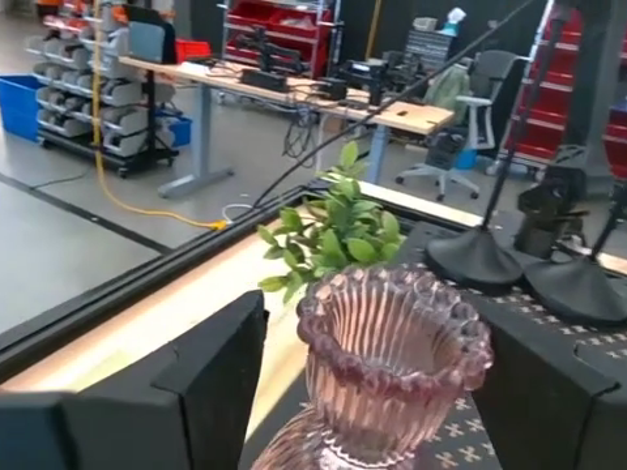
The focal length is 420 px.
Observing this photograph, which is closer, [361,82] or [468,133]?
[361,82]

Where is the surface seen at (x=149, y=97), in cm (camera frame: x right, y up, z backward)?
(-108.7, 91.5, -282.9)

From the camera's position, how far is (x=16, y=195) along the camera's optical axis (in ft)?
7.876

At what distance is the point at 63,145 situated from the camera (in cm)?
301.8

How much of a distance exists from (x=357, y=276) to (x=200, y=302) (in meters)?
0.368

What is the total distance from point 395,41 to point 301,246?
448.4cm

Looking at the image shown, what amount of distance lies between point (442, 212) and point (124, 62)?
2.335 meters

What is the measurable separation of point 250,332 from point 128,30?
2.798 metres

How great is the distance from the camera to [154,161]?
3.069 metres

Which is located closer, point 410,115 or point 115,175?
point 410,115

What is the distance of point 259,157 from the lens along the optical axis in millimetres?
3646

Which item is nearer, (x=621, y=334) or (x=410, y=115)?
(x=621, y=334)

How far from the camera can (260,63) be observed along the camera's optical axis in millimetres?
2395

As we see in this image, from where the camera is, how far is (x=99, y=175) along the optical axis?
9.236 feet

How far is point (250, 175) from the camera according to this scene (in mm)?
3234

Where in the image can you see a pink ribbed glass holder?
(392, 355)

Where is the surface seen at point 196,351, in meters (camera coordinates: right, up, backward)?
(-0.020, -0.020, -0.071)

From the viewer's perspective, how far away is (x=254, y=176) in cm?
324.8
